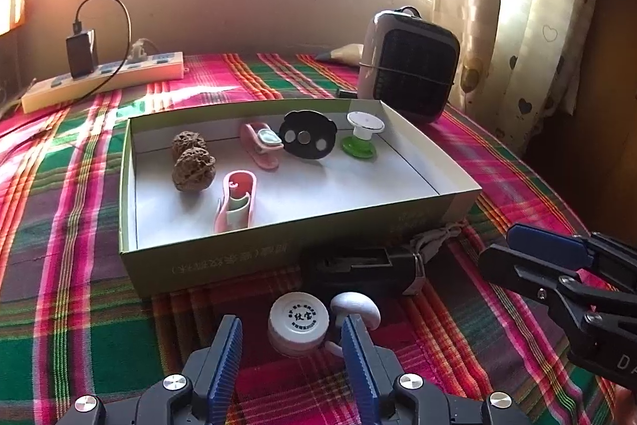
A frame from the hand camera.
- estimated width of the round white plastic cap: 27 mm
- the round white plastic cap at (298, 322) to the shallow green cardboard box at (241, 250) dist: 44 mm
